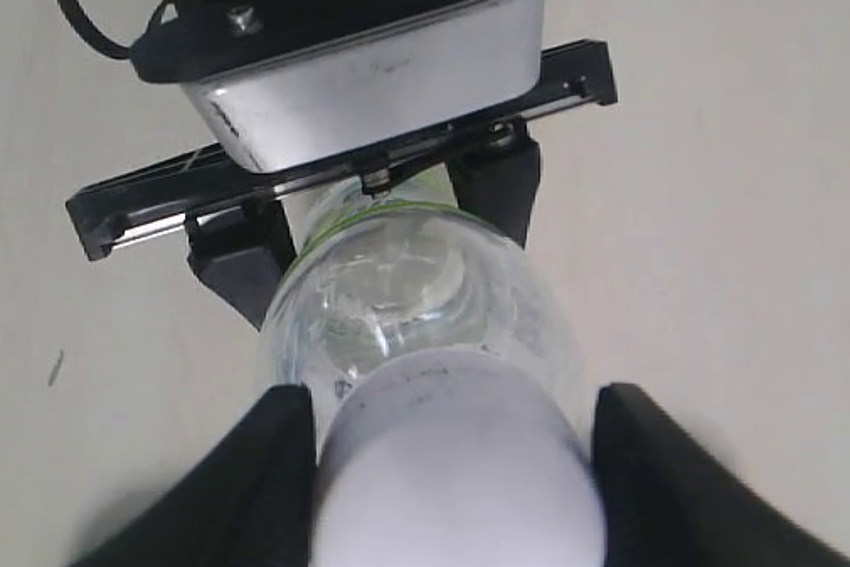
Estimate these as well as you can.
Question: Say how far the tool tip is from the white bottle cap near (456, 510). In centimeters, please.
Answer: 2.2

